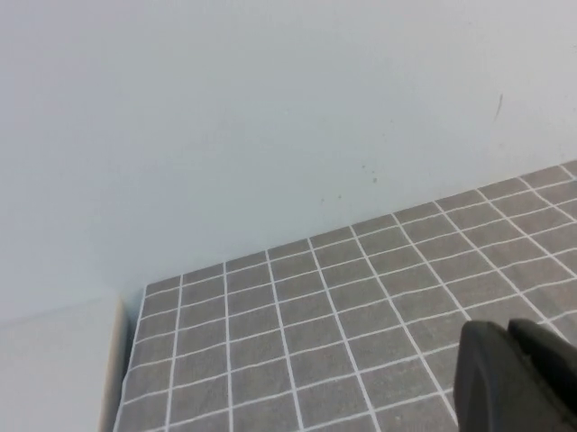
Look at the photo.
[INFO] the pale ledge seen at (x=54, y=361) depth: 53.9 centimeters
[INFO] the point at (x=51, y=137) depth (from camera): 53.1 centimeters
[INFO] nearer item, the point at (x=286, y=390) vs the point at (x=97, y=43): The point at (x=286, y=390)
